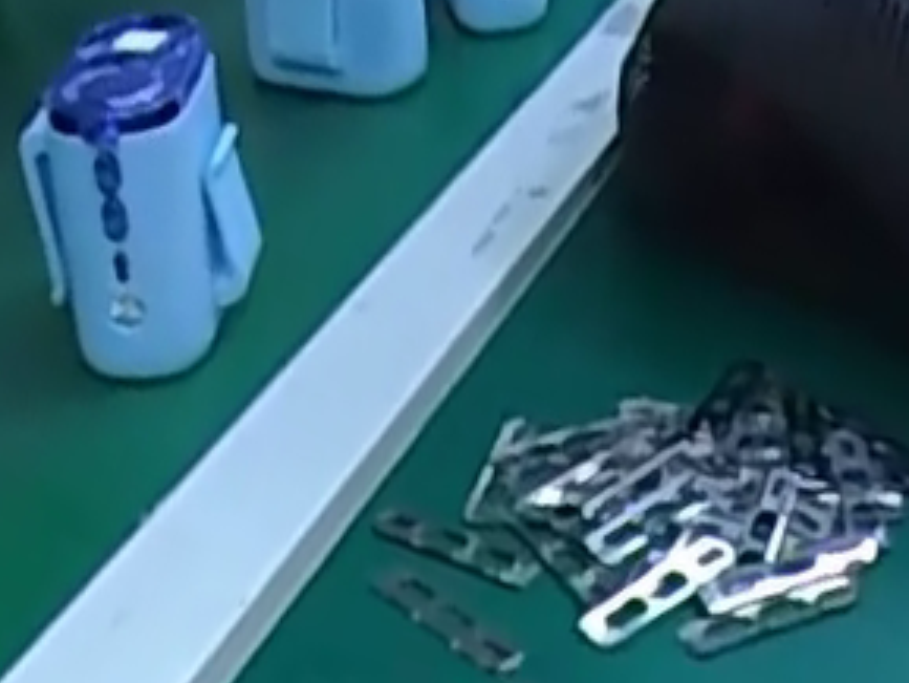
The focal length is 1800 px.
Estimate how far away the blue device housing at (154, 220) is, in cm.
50.7
